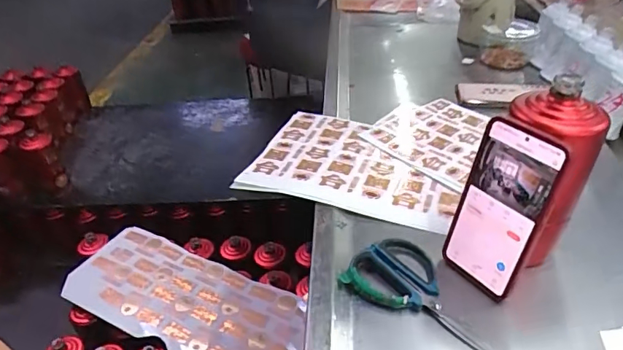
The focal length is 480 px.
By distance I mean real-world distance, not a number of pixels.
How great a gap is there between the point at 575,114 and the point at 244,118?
4.162ft

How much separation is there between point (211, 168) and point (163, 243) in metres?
0.296

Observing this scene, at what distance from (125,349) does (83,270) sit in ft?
0.833

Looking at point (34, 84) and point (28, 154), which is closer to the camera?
point (28, 154)

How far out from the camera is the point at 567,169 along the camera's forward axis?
1.339ft

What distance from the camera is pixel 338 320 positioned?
0.457m

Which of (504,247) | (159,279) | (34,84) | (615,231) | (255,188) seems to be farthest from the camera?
(34,84)

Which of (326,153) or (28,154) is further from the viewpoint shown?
(28,154)

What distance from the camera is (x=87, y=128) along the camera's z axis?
1.572 meters

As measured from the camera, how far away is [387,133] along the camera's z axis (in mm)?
743

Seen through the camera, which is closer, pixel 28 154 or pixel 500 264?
pixel 500 264

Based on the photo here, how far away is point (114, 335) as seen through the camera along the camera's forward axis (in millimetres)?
953

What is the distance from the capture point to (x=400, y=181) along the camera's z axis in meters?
0.639

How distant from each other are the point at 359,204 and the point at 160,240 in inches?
27.99

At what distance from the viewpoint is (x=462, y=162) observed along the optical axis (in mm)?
675

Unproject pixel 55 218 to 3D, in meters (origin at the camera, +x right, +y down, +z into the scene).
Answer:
(-0.711, 0.121, 1.305)

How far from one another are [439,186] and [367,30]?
2.132 feet

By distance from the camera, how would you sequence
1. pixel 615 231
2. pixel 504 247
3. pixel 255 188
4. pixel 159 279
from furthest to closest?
pixel 159 279 → pixel 255 188 → pixel 615 231 → pixel 504 247

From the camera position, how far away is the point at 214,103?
162.5 centimetres

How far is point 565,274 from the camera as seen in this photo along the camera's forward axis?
19.77 inches

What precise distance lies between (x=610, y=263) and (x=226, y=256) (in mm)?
831

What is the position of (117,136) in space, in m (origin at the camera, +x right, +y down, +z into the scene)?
(-0.637, -0.125, 1.545)

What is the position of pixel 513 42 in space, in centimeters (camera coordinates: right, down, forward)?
(42.2, -27.6, 100.6)
